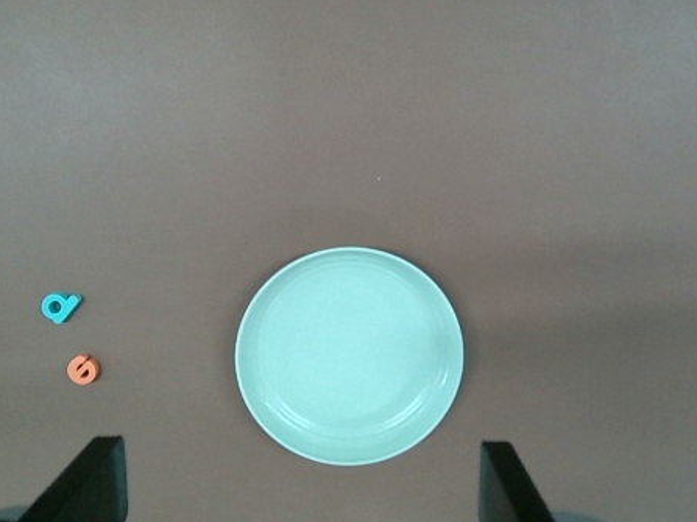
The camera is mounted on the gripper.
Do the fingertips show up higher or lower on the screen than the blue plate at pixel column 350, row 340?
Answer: Lower
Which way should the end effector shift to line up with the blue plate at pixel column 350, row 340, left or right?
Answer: Right
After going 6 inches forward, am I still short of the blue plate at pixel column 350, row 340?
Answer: Yes
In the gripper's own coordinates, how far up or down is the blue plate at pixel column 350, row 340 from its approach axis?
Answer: 3.1 inches down
